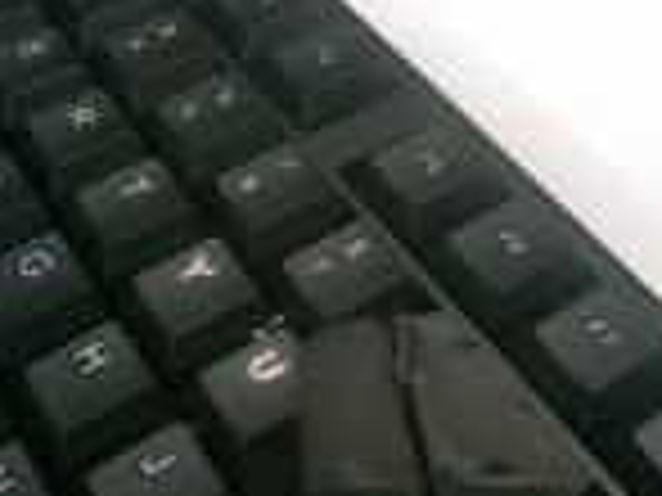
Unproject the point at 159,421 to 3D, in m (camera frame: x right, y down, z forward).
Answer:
(-0.022, 0.023, 0.126)

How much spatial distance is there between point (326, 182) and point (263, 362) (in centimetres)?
3.4

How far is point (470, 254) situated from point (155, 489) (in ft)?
0.180

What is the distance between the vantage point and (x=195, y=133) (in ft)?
0.509

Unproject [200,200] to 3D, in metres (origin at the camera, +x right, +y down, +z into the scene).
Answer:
(-0.020, -0.007, 0.153)

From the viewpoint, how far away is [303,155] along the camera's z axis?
0.154m

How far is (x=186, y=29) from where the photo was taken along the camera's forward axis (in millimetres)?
173

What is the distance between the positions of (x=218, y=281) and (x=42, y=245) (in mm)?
27

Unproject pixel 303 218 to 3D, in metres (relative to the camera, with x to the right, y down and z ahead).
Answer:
(-0.004, -0.004, 0.146)

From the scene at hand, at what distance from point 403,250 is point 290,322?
2.0cm

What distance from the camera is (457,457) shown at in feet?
0.259

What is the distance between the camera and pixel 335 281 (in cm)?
13.7

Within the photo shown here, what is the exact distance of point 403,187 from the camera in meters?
0.147

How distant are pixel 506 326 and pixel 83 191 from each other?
2.58 inches

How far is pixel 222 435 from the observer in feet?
0.404

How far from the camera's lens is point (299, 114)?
0.161 m

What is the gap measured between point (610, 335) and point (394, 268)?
3.1 centimetres

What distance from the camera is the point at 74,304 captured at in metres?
0.135
